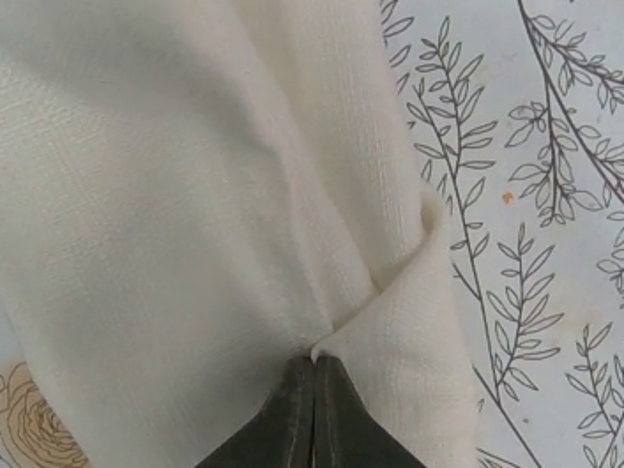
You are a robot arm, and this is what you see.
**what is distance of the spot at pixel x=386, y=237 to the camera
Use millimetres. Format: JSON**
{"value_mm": 139}

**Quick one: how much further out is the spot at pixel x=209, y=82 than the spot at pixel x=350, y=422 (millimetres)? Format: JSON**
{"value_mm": 30}

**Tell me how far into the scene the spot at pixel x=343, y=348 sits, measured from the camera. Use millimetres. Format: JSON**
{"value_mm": 144}

